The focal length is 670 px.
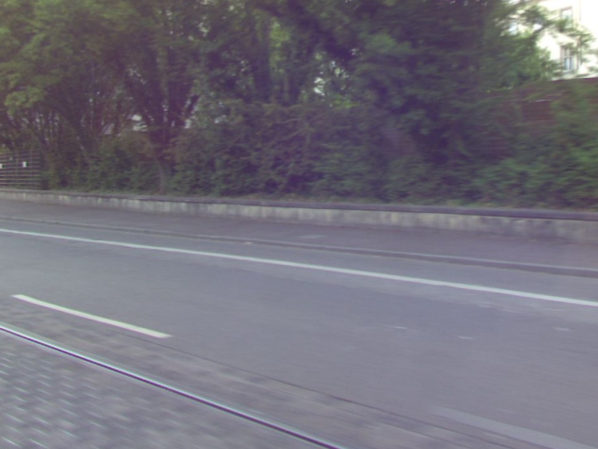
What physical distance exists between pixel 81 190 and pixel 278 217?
14846 mm

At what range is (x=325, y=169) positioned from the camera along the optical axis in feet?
56.0

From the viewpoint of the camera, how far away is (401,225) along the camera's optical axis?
1433 centimetres

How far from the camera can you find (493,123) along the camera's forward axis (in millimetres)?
14904

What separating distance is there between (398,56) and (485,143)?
2.88m

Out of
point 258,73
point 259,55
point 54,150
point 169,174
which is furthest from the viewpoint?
point 54,150

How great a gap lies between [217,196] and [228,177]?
92 centimetres

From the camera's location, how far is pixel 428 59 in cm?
1313

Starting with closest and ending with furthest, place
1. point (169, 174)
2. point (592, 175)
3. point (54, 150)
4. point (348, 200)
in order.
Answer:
1. point (592, 175)
2. point (348, 200)
3. point (169, 174)
4. point (54, 150)

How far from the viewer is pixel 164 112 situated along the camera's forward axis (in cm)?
2303

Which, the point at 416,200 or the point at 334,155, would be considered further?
the point at 334,155

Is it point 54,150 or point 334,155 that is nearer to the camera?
point 334,155

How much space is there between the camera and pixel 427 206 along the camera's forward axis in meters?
14.8

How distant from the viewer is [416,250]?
39.2 ft

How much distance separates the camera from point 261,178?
60.2 ft

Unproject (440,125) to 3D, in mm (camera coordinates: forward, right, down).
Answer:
(13891, 2985, -2017)

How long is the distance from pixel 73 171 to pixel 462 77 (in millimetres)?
21279

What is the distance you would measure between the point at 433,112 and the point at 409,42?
212 centimetres

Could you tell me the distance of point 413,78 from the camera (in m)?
13.4

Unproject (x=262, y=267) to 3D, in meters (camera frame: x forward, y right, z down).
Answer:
(10.80, -0.57, 0.64)

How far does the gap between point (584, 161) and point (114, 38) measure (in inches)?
592

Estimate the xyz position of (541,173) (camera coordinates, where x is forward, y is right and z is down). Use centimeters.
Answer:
(1265, 463, -93)

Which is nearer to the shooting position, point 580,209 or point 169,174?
point 580,209
